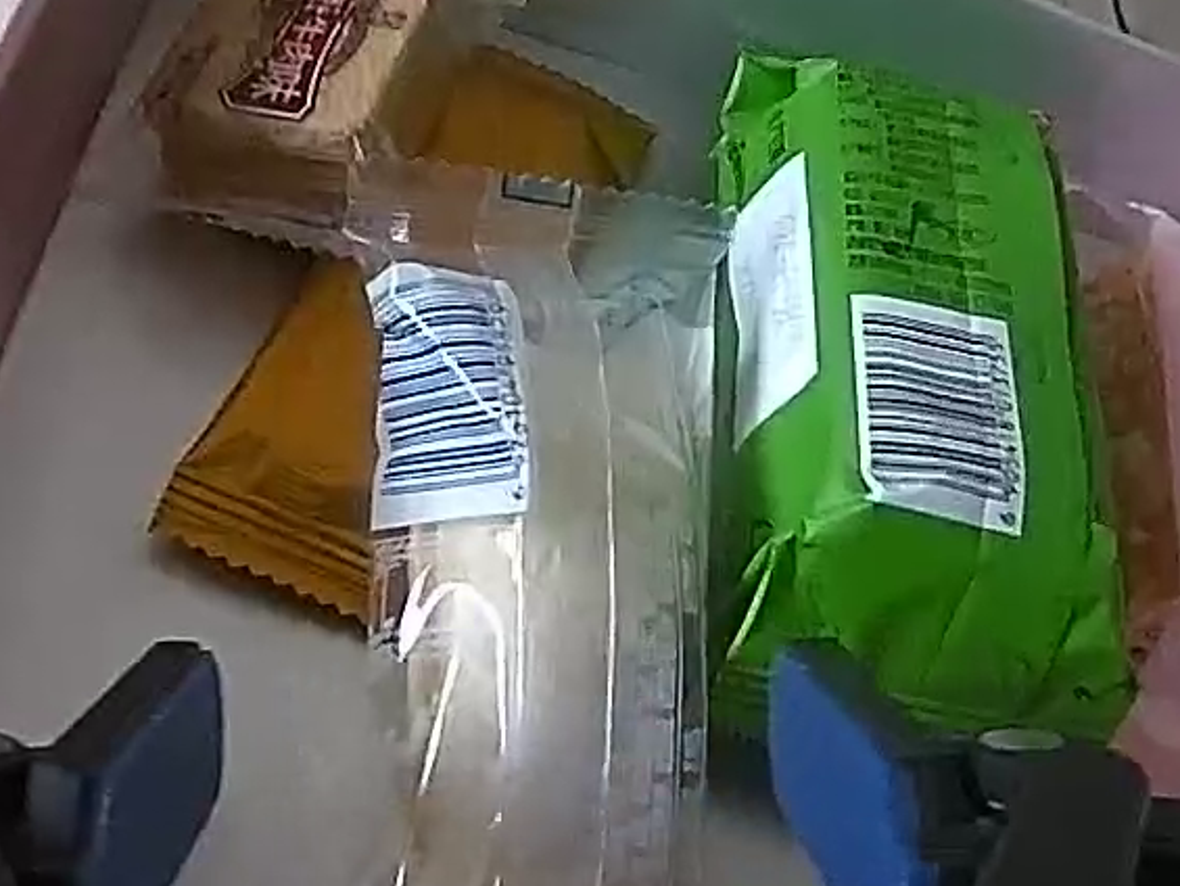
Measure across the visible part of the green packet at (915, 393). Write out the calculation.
Actual span ≈ 4.8 cm
Edges: (730, 394), (1090, 393)
Span in the image = √((1090 − 730)² + (394 − 393)²) = 360 px
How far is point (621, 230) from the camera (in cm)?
21.1
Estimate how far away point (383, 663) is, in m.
0.18
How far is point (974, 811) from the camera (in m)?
0.10
